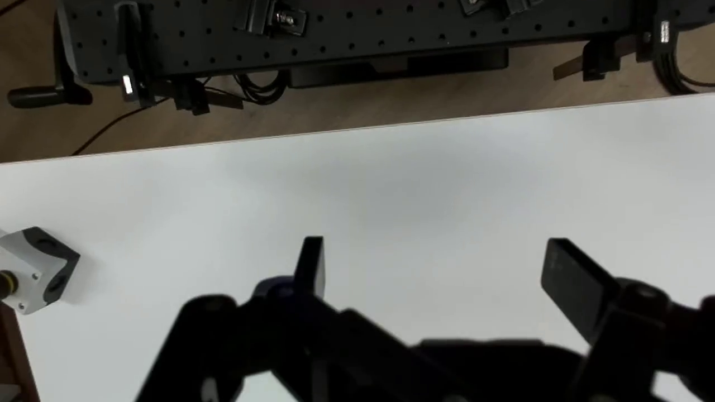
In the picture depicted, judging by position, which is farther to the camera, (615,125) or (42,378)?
(42,378)

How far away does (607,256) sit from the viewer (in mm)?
470

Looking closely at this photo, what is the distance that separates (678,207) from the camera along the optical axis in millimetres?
451

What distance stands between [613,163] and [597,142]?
0.030 m

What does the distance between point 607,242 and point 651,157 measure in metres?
0.102

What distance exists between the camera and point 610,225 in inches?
18.23

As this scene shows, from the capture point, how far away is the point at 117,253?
541 millimetres

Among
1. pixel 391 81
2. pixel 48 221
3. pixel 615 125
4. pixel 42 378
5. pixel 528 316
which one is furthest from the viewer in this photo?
pixel 391 81

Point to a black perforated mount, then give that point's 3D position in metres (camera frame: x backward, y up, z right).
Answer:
(380, 28), at (-0.442, 0.189, 0.023)

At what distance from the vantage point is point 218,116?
131.3 centimetres

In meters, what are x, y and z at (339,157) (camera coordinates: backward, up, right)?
(-0.481, 0.054, -0.024)

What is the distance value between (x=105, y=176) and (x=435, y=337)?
46.5 centimetres

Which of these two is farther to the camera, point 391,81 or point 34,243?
point 391,81

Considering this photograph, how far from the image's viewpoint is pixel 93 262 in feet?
1.796

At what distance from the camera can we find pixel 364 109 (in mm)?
1252

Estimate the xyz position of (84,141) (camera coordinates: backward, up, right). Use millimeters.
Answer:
(-1396, 210, -938)

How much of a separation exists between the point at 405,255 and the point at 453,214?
76 millimetres

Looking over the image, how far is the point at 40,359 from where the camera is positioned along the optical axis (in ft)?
1.940
